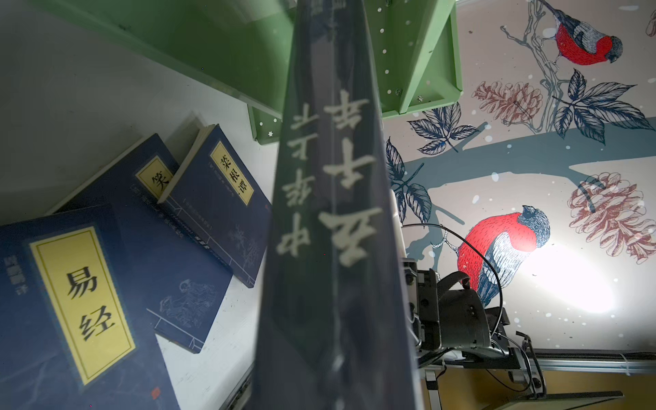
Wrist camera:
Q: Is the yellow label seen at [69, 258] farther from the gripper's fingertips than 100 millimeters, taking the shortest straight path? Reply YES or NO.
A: YES
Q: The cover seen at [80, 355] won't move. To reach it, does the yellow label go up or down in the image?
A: Down
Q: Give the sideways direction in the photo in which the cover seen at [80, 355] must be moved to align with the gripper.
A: Right
